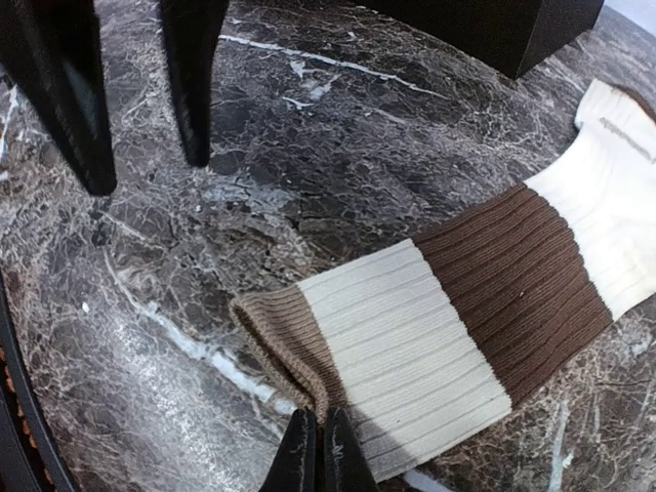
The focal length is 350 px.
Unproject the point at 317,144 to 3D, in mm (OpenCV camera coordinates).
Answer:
(-1, -47, 156)

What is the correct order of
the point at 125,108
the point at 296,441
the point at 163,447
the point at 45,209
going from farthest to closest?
the point at 125,108, the point at 45,209, the point at 163,447, the point at 296,441

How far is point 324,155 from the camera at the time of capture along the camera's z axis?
0.152 meters

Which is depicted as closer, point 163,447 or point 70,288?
point 163,447

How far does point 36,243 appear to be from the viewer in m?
0.137

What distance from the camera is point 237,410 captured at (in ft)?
0.333

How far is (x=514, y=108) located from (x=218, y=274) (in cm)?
17.8

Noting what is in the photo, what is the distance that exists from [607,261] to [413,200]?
0.301ft

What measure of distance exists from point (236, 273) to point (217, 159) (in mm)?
60

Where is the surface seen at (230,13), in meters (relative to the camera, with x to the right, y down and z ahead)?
(-0.074, -0.194, 0.242)

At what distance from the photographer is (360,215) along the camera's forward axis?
0.135 metres

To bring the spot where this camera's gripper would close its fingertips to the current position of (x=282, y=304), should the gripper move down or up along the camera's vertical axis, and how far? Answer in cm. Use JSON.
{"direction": "up", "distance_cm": 3.2}

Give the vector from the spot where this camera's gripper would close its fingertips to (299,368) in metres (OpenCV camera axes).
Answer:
(-0.006, -0.015, 0.009)

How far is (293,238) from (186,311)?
0.048m

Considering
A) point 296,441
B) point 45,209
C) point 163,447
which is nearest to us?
point 296,441

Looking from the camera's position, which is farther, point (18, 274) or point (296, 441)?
point (18, 274)

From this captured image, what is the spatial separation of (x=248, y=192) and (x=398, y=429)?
10.7 cm

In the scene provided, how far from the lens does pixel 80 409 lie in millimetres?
100

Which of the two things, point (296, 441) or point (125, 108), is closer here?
point (296, 441)

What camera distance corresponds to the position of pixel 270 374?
0.106 metres

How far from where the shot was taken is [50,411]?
0.099 meters

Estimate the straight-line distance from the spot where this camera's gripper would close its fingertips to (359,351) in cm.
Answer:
2.6

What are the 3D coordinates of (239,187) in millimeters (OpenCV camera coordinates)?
(-34, -25, 145)

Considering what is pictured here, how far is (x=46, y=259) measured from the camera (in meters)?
0.132

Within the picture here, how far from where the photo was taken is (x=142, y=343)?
0.113m

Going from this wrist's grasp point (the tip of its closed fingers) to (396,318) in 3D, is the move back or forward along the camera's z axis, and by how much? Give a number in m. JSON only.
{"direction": "forward", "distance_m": 0.018}

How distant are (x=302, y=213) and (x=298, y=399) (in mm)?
70
